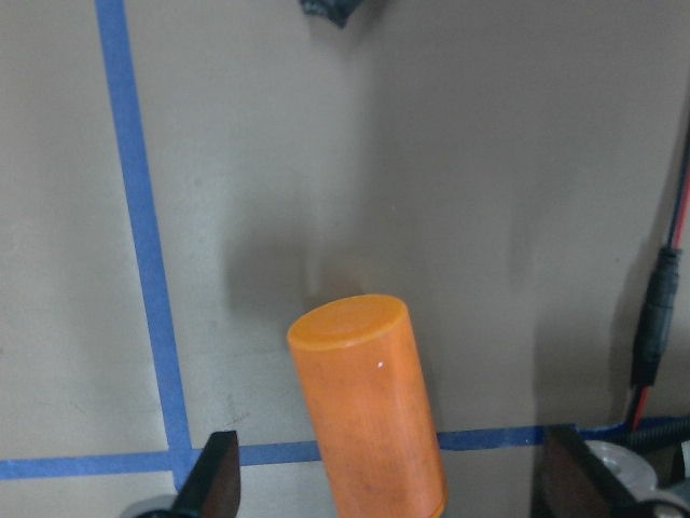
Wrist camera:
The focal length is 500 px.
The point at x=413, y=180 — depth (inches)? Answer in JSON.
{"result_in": 7.7}
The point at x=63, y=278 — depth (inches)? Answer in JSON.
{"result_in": 7.8}
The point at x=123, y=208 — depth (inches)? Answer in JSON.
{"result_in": 7.6}
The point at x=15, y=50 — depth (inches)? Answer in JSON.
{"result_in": 7.0}
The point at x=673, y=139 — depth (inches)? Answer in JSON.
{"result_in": 7.8}
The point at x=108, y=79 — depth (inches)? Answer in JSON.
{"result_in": 7.1}
